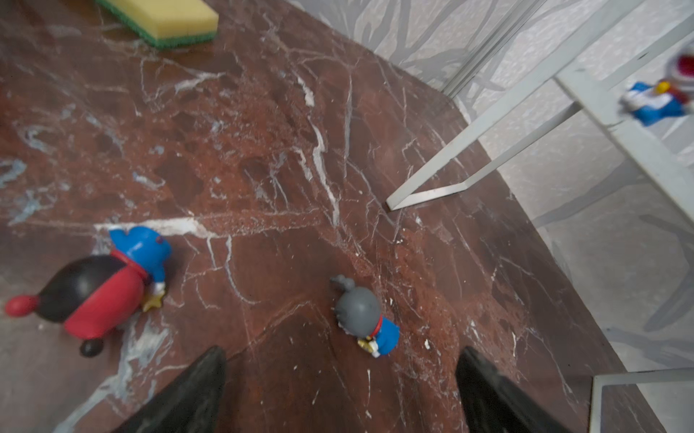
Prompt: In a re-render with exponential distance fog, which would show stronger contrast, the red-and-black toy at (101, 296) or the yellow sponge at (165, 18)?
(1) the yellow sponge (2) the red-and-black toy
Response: (2) the red-and-black toy

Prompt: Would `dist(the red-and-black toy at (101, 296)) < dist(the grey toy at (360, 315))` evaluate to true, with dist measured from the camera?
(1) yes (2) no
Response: (1) yes

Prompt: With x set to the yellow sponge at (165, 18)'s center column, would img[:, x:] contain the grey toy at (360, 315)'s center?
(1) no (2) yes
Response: (2) yes

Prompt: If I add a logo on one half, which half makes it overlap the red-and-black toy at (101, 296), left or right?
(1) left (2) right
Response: (1) left

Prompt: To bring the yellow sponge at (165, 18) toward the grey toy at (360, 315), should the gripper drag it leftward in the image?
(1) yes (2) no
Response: (2) no

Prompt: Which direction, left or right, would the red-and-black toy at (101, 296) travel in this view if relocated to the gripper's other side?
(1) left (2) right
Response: (2) right

